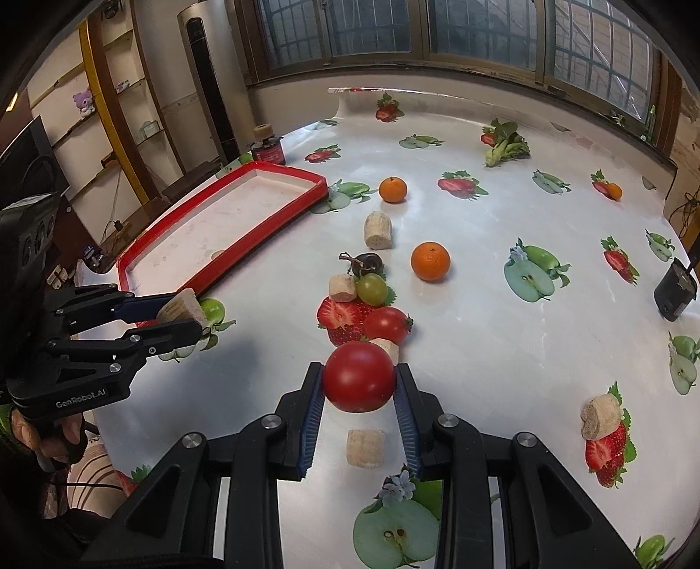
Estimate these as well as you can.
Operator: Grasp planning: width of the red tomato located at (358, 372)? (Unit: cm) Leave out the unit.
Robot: 3.0
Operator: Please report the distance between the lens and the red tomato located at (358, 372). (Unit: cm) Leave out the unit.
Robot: 10.5
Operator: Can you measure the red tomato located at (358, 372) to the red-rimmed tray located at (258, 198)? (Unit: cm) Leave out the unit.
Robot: 36.5
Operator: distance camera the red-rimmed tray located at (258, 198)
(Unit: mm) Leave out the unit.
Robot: 377
